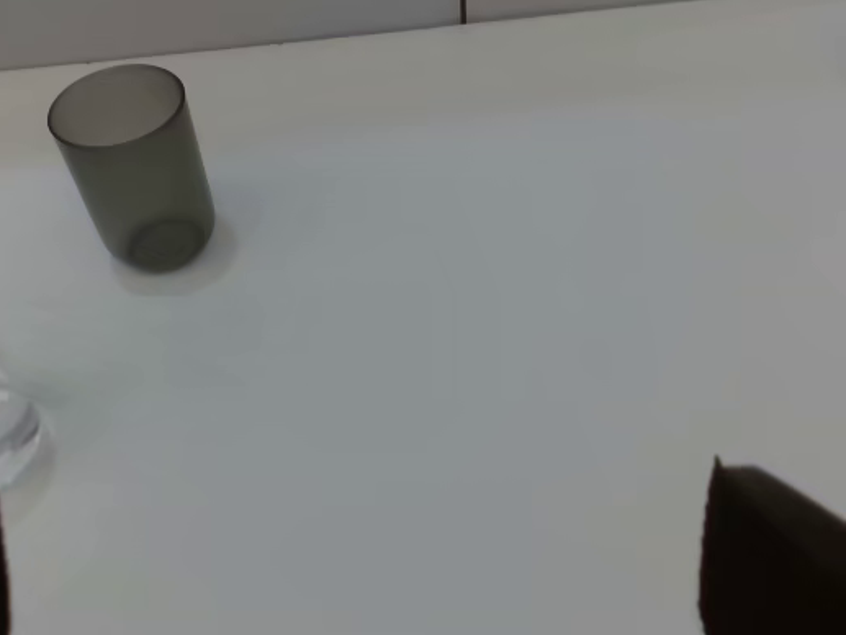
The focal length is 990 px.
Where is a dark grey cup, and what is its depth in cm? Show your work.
Pixel: (120, 123)
Edges: (98, 70), (189, 261)
Apparent size = sqrt((189 - 98)**2 + (261 - 70)**2) = 212 px
Actual size ~ 10.5 cm
Distance = focal length * actual size / apparent size = 990 * 10.5 / 212 = 49.0 cm
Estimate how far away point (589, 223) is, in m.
0.514
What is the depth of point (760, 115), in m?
0.558
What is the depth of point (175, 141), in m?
0.474
